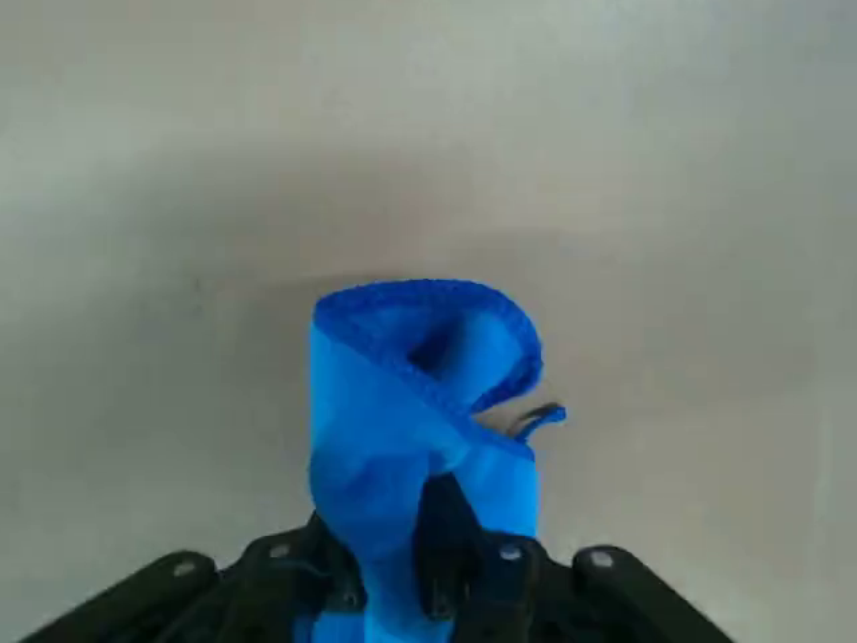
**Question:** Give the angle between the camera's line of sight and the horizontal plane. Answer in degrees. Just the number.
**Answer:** 69

